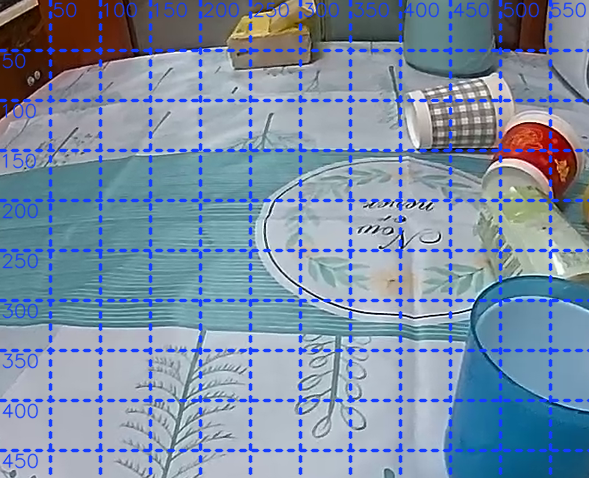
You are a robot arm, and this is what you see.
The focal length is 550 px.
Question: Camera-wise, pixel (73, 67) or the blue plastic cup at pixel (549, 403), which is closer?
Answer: the blue plastic cup at pixel (549, 403)

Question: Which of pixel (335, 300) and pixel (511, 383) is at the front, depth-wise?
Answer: Looks like pixel (511, 383).

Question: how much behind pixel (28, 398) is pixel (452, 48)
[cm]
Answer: Just about 33.3 cm.

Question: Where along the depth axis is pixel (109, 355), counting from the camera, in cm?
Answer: Its depth is about 31.6 cm.

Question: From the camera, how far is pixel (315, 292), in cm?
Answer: Depth: 34.5 cm.

